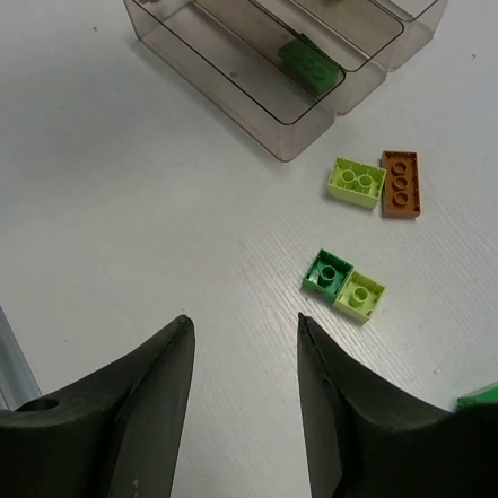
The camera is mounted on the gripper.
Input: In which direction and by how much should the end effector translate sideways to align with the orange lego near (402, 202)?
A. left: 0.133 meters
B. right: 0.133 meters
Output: B. right: 0.133 meters
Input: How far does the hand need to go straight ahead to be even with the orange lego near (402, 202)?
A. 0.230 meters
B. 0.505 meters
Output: A. 0.230 meters
